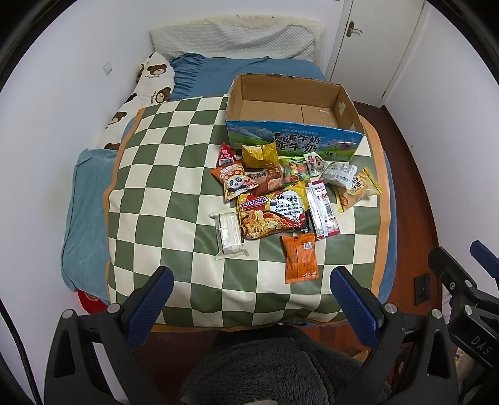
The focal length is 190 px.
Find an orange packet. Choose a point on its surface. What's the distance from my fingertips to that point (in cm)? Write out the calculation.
Where the fingertips would meet: at (250, 259), depth ~ 13.1 cm
Orange packet: at (299, 257), depth ~ 28.8 cm
Forward = object depth - fingertip depth = 28.8 - 13.1 = 15.7 cm
Right of the fingertips ~ 7.7 cm
Down from the fingertips ~ 4.0 cm
Straight-line distance = sqrt(forward**2 + right**2 + down**2) = sqrt(15.7**2 + 7.7**2 + 4.0**2) = 17.9 cm
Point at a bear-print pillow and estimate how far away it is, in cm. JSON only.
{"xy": [146, 90], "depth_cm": 102.9}
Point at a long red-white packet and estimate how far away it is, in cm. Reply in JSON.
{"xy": [322, 208], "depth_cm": 30.6}
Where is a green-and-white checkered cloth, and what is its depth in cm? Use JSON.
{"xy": [162, 174], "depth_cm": 34.9}
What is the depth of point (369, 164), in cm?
33.9
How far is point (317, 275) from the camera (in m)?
0.29
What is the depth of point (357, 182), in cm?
30.8
